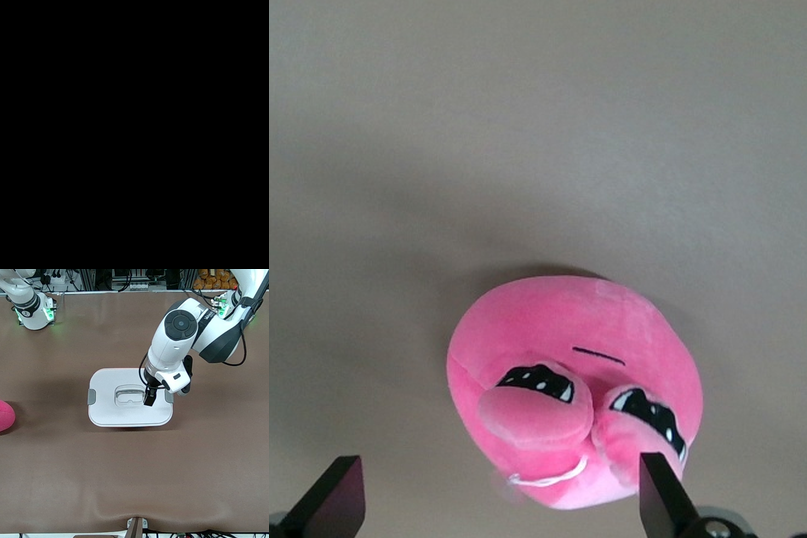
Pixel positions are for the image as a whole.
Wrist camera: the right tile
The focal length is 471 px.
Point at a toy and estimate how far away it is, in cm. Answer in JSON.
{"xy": [571, 386], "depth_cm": 24.7}
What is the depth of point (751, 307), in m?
0.389
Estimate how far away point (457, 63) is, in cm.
36.4
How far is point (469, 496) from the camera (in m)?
0.445
